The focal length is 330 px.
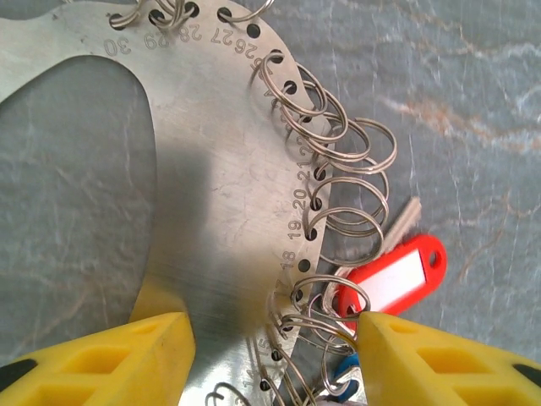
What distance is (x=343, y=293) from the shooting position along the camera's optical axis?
108mm

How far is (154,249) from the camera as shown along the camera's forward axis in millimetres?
92

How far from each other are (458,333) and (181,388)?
0.107 meters

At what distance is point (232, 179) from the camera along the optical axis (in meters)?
0.098

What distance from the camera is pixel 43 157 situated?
82 mm

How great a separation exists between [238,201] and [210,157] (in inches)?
0.60

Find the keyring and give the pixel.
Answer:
(338, 193)

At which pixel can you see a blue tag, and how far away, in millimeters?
[342, 368], 113 millimeters

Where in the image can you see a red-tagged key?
(397,274)

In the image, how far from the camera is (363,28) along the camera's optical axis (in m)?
0.111

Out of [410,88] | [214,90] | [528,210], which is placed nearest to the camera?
[214,90]

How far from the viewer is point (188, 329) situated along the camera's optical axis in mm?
95

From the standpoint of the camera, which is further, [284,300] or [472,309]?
[472,309]

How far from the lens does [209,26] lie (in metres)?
0.095

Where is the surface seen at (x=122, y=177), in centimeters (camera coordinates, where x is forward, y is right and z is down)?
(8.9, -3.9, -0.7)

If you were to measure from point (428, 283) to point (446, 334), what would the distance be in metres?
0.049

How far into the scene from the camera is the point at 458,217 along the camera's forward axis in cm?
12.8

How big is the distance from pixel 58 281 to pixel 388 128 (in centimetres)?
11.1

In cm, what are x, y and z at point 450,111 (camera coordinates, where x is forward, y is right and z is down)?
(12.5, 7.0, -3.5)
